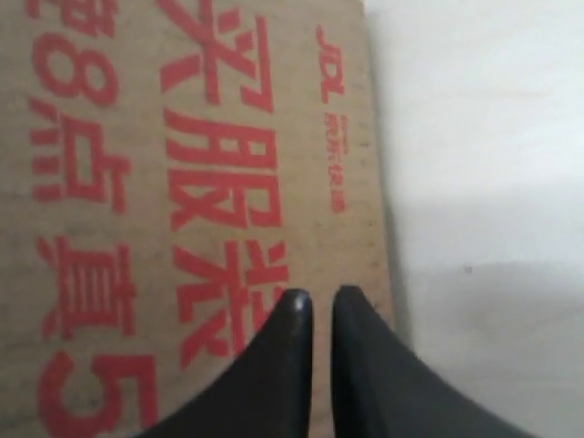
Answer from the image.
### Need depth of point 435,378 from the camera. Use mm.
80

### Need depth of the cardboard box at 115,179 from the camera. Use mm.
129

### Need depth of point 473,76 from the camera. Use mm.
169

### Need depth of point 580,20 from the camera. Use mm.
151

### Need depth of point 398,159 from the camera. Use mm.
187

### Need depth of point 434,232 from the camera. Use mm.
180

